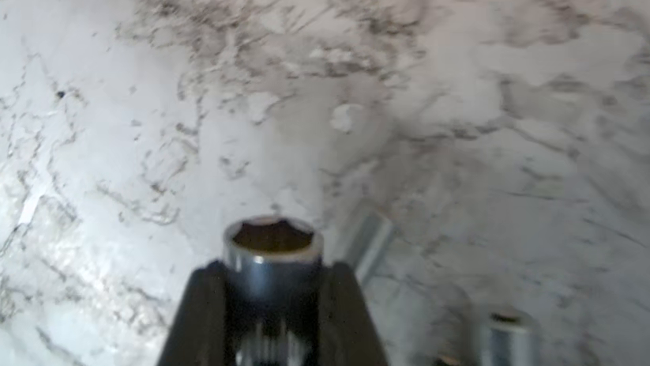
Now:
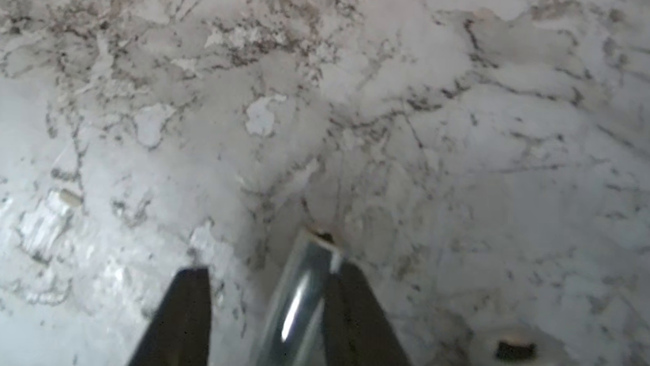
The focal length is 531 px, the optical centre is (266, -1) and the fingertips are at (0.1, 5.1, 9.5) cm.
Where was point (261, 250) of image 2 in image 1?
[327, 216]
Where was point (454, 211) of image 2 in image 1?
[473, 215]
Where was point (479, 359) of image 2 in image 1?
[478, 319]
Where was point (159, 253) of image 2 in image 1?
[250, 202]
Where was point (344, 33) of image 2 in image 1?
[414, 70]
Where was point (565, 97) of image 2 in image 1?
[565, 151]
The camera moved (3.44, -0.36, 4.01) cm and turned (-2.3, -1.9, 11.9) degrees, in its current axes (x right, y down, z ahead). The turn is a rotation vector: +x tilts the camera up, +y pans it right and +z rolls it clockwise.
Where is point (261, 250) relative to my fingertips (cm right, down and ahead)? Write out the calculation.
Same point in image 1: (327, 216)
Lens distortion: small
With the camera's turn undone = (327, 216) rotated by (2.3, 1.9, -11.9) degrees = (385, 174)
Shift in x = 385 - 261 = 124 px
Pixels from centre = 385 - 266 = 119 px
Depth = (focal length * move right - pixels from centre * move ahead) / shift = (531 * 3.44 - 119 * 4.01) / 124 = (1826.64 - 477.19) / 124 = 1349.45 / 124 = 10.9 cm
Right of the camera ~ -0.1 cm
Down from the camera ~ 4.8 cm
Offset = (right, down, depth) - fingertips = (-0.1, 4.8, 10.9) - (0.1, 5.1, 9.5) = (-0.2, -0.3, 1.4) cm
Between the fingers? maybe
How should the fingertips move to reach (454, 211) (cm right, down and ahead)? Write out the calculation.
Same point in image 1: (473, 215)
Lens distortion: small
With the camera's turn undone = (473, 215) rotated by (2.3, 1.9, -11.9) degrees = (529, 145)
Shift in x = 529 - 454 = 75 px
Pixels from centre = 529 - 266 = 263 px
Depth = (focal length * move right - pixels from centre * move ahead) / shift = (531 * 3.44 - 263 * 4.01) / 75 = (1826.64 - 1054.63) / 75 = 772.01 / 75 = 10.3 cm
Right of the camera ~ 3.7 cm
Down from the camera ~ 3.9 cm
Offset = (right, down, depth) - fingertips = (3.7, 3.9, 10.3) - (0.1, 5.1, 9.5) = (3.6, -1.2, 0.8) cm
Between the fingers? maybe
